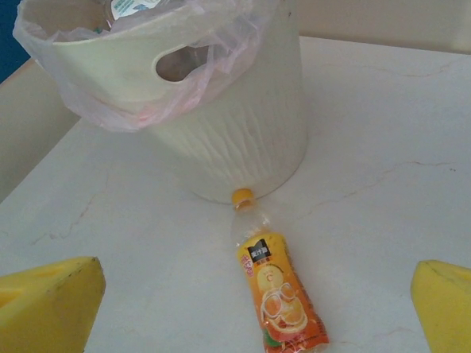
Can you tell me the distance from the gripper's fingers to the pinkish liner bag located at (x=119, y=99) (inches)? Round it. Reply in plain English. Answer: The pinkish liner bag located at (x=119, y=99) sits 9 in from the gripper's fingertips.
